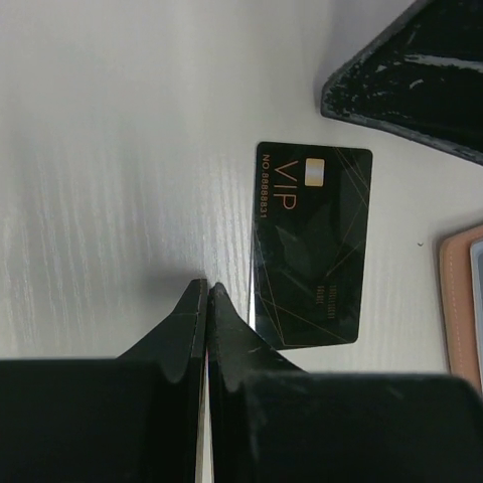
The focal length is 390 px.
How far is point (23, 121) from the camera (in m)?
0.127
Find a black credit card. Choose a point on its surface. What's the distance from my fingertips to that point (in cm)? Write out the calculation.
Where the fingertips would meet: pixel (205, 292), depth ≈ 14.9 cm
Black credit card: pixel (313, 188), depth ≈ 16.0 cm
Forward = object depth - fingertip depth = 16.0 - 14.9 = 1.1 cm
Right of the fingertips ≈ 4.4 cm
Down from the fingertips ≈ -4.1 cm
Straight-line distance = √(forward² + right² + down²) = √(1.1² + 4.4² + (-4.1)²) = 6.1 cm
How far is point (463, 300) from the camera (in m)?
0.183
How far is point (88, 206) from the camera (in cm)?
13.6
